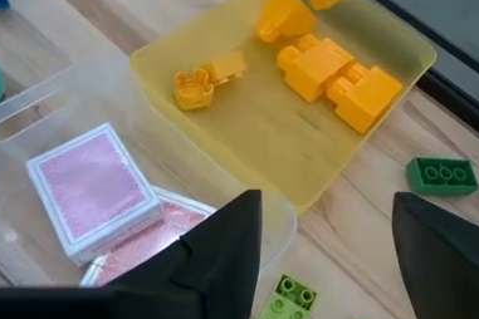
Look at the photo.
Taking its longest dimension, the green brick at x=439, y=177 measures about 7.1cm.
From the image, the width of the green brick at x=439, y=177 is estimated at 3.7cm.
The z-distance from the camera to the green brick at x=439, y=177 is 39.8cm.
